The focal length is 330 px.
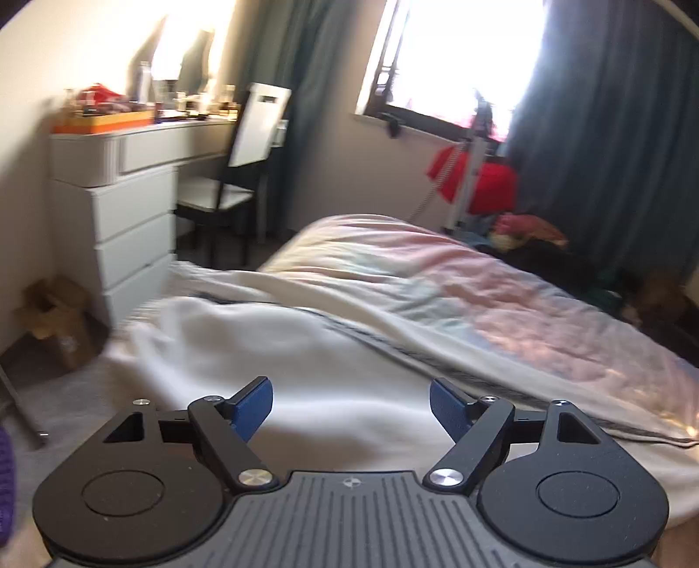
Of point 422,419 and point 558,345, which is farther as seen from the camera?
point 558,345

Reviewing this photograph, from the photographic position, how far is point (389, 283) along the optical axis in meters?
0.513

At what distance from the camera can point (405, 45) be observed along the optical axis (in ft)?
4.939

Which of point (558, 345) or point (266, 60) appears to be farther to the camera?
point (266, 60)

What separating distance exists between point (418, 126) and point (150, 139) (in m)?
1.396

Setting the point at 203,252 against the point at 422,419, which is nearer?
the point at 422,419

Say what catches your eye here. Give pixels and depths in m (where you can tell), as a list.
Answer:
- red bag (484, 184): 1.294 m
- dark chair (237, 192): 1.437 m
- white knit garment (285, 346): 0.311 m
- bed (503, 296): 0.594 m
- cardboard box (56, 319)

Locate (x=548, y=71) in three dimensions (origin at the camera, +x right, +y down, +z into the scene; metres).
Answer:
(1.013, -1.205, 1.122)

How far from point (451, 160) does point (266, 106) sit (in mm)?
806

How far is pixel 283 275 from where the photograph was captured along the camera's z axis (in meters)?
0.474

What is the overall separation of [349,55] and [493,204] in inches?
49.04

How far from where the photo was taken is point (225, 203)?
1313 millimetres

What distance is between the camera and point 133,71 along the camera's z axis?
843 mm

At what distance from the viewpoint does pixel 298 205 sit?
2011mm

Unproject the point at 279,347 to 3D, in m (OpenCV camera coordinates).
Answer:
(-0.071, 0.042, 0.309)

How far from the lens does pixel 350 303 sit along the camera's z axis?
0.407 m

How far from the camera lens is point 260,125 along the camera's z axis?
1.196 meters

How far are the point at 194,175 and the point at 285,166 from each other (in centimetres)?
58.2
